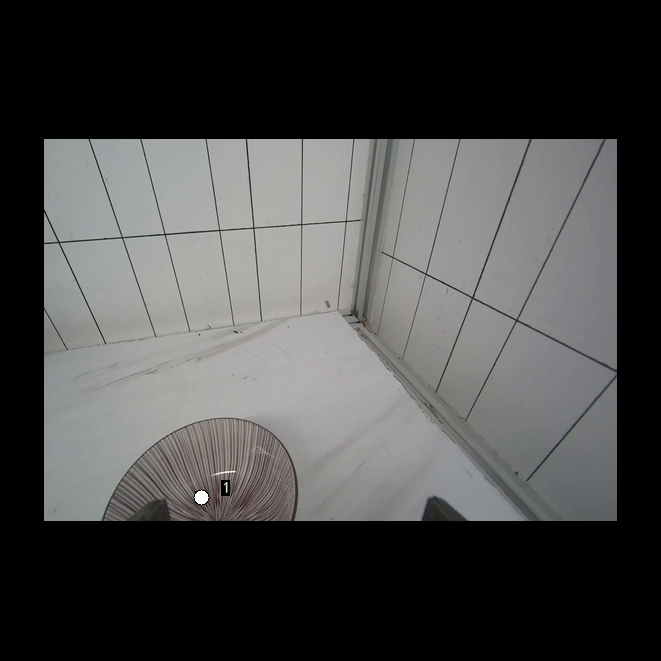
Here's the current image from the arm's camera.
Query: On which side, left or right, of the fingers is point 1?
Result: left
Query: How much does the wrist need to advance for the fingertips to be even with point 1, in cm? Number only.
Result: 7.5
